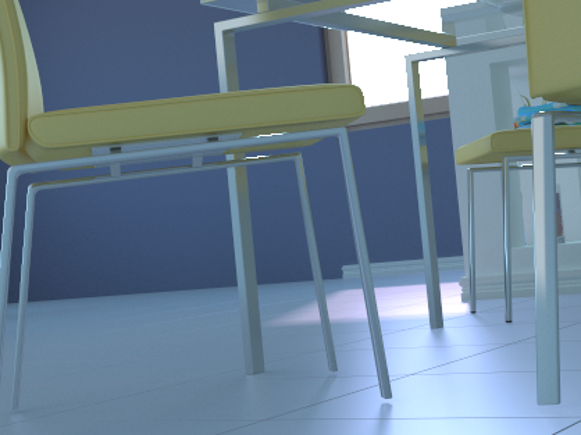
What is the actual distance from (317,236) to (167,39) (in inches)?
55.0

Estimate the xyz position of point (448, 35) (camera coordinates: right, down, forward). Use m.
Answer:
(0.31, -0.36, 2.41)

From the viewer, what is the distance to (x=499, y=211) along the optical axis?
3.22 m

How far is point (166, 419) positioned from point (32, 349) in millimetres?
1599

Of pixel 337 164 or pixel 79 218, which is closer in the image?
pixel 337 164

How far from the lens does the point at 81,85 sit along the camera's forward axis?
6978 millimetres

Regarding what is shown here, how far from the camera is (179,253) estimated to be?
663 centimetres

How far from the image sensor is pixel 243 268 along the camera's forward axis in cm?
193

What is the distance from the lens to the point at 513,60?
320 cm

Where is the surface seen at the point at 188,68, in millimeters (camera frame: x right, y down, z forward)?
(-536, -786, 6556)

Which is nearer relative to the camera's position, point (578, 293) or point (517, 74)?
point (578, 293)

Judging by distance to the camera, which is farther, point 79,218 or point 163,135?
point 79,218

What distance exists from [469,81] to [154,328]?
108 centimetres

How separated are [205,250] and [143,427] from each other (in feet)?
16.7

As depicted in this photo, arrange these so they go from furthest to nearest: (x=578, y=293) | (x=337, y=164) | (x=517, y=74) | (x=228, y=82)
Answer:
(x=337, y=164), (x=517, y=74), (x=578, y=293), (x=228, y=82)

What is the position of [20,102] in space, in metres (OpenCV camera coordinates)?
(-0.30, -0.13, 1.41)

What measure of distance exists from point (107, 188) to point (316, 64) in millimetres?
1499

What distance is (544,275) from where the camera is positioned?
4.23 ft

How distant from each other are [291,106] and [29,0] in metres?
6.03

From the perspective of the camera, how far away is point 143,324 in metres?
3.66

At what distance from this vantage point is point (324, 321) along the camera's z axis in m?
1.80

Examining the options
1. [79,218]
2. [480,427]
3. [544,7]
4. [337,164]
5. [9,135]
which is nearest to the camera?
[480,427]

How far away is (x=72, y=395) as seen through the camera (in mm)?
1890
